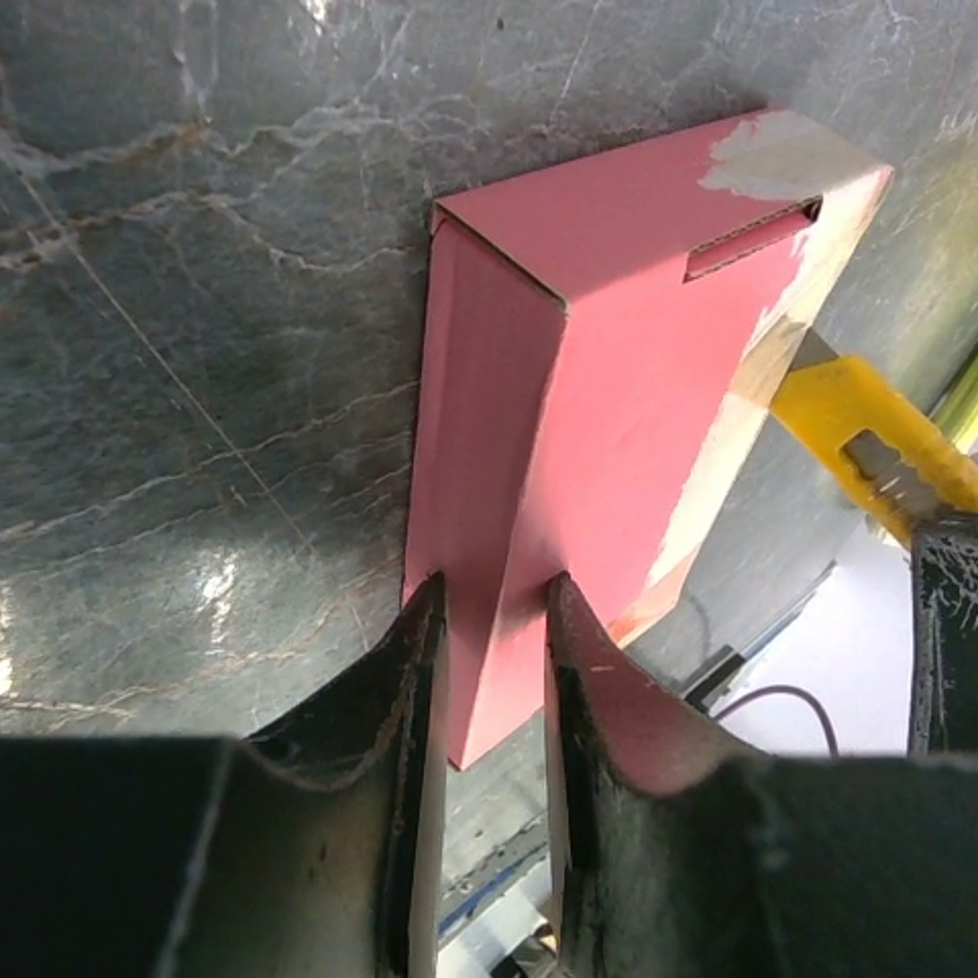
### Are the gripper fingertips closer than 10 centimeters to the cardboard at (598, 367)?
yes

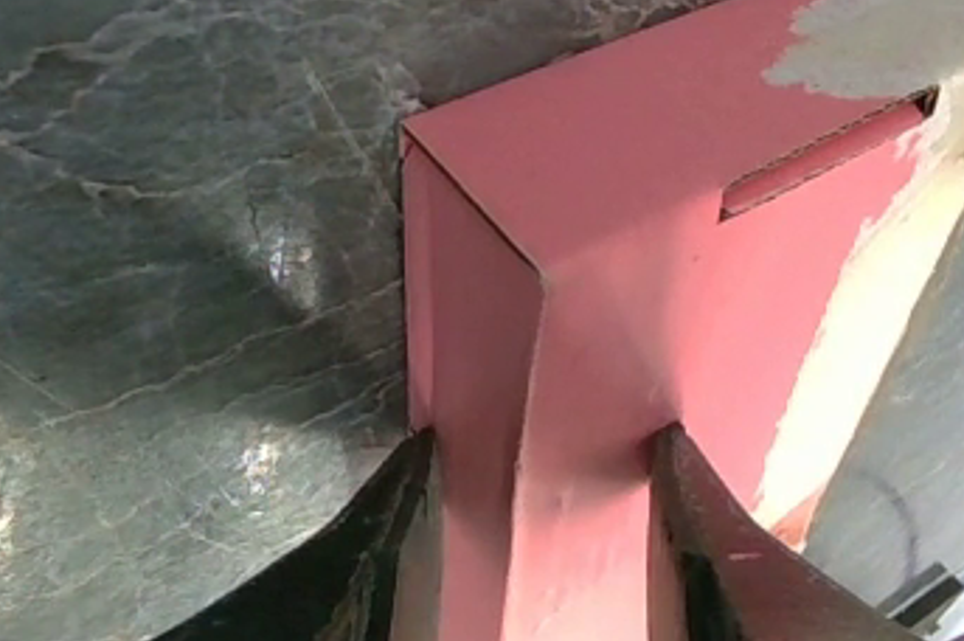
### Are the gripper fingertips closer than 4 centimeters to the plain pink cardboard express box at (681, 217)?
no

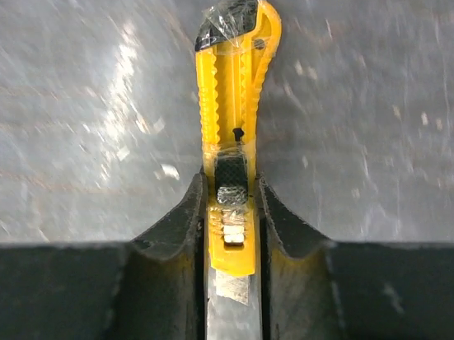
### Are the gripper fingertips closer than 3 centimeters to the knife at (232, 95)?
no

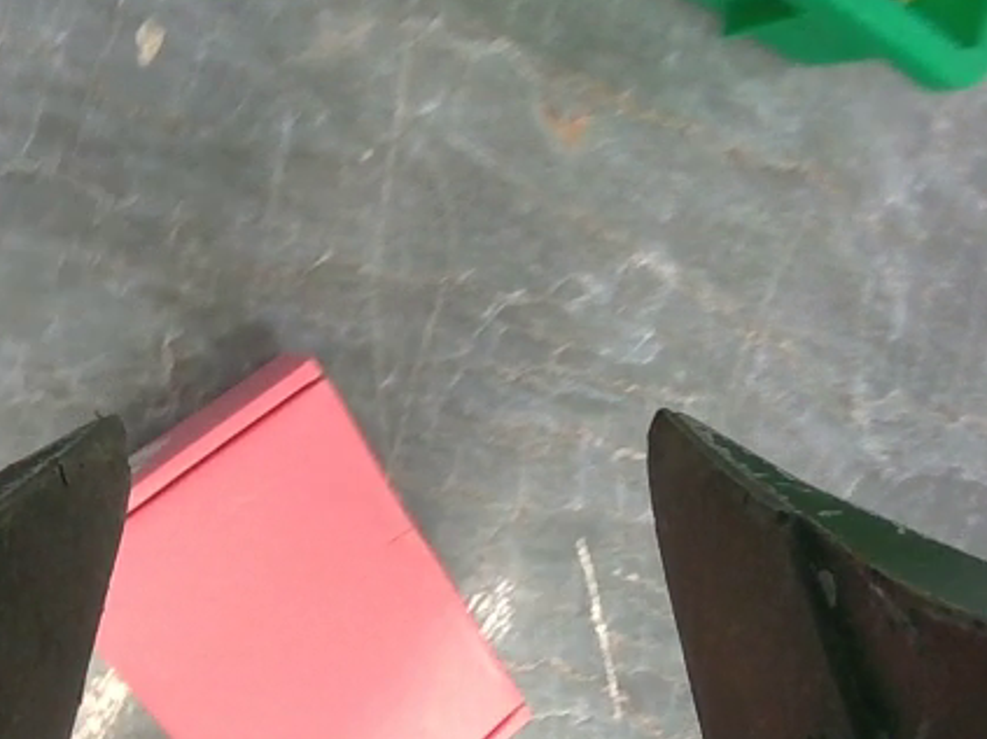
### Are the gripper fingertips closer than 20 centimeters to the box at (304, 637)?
yes

